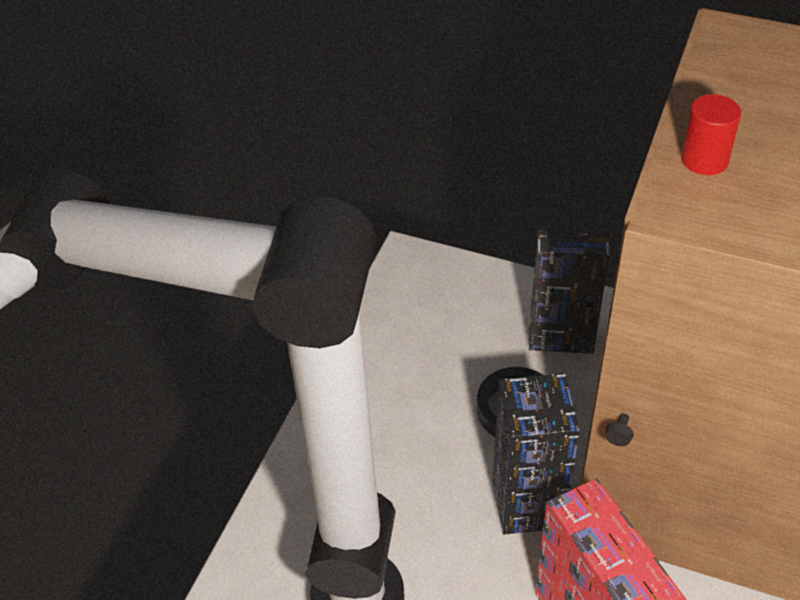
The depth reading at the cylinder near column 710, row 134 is ninety-three centimetres.
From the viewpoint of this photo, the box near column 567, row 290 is one hundred thirty-eight centimetres away.
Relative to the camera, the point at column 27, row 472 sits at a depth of two hundred twenty-five centimetres.
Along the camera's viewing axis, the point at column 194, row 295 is two hundred fifty-six centimetres out.
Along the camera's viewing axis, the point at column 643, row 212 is ninety-four centimetres out.
